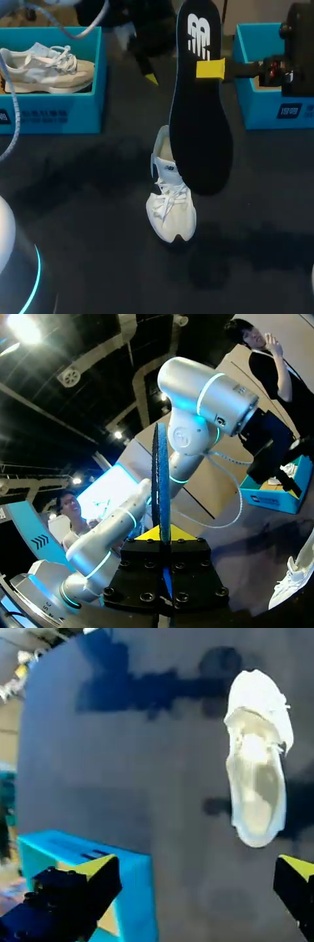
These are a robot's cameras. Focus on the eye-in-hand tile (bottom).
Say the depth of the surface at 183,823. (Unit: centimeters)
Close to 43.1 centimeters.
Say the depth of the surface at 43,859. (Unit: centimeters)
Close to 59.5 centimeters.
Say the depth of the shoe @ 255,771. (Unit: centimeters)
Close to 26.4 centimeters.
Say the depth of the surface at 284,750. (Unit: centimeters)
Close to 31.4 centimeters.
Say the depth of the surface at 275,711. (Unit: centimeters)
Close to 28.7 centimeters.
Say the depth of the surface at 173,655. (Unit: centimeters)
Close to 43.4 centimeters.
